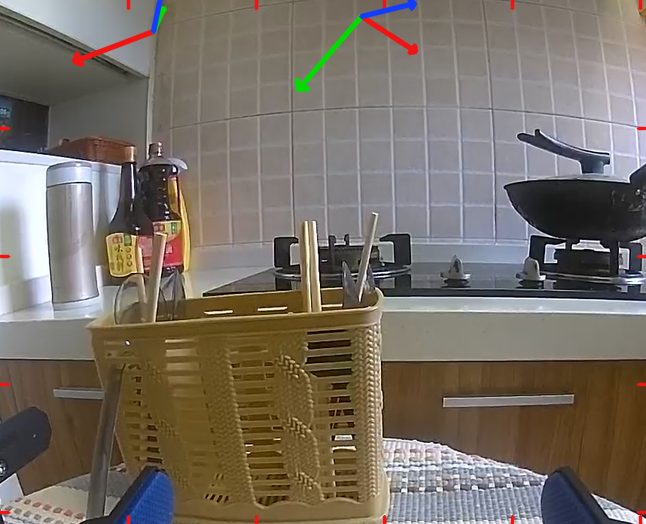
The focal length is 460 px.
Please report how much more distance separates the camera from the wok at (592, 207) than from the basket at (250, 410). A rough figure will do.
346 millimetres
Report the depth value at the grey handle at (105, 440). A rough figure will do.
235 millimetres
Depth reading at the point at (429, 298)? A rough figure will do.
508 millimetres
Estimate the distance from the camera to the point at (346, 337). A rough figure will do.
248 millimetres
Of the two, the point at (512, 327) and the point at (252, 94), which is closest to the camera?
The point at (512, 327)
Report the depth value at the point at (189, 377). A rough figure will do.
258 millimetres
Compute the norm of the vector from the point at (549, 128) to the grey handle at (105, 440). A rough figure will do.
1044 millimetres
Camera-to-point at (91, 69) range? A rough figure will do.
920 millimetres
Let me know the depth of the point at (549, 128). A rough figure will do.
948 millimetres
